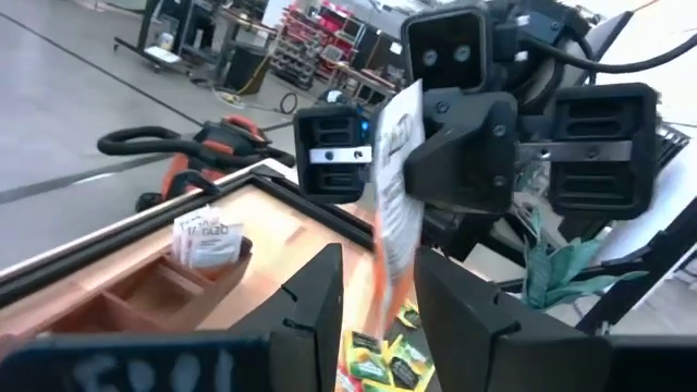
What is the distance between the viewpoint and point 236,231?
438mm

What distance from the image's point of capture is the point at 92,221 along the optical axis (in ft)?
5.321

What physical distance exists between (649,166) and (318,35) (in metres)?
5.087

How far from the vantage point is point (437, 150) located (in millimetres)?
141

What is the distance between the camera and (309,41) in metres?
4.752

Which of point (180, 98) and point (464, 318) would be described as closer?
point (464, 318)

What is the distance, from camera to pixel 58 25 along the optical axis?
3.664m

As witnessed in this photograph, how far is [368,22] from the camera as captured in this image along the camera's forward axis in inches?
181.76

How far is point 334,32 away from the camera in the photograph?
4689 millimetres

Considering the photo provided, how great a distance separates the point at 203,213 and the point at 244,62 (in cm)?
414.3

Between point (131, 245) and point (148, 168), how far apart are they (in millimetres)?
2036

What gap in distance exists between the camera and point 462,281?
80 millimetres

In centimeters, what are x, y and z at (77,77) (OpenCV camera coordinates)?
(-225.2, -99.9, 286.9)

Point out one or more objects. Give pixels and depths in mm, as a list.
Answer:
- white sachet [210, 240]: 414 mm
- wooden tray [143, 289]: 384 mm

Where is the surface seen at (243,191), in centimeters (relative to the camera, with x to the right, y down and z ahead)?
(-21.2, -1.6, 69.2)

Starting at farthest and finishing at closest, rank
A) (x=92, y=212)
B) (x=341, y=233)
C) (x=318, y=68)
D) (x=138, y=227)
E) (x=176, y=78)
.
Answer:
(x=318, y=68)
(x=176, y=78)
(x=92, y=212)
(x=341, y=233)
(x=138, y=227)

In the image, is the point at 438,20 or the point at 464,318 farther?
the point at 438,20

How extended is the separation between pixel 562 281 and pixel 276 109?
14.008 feet
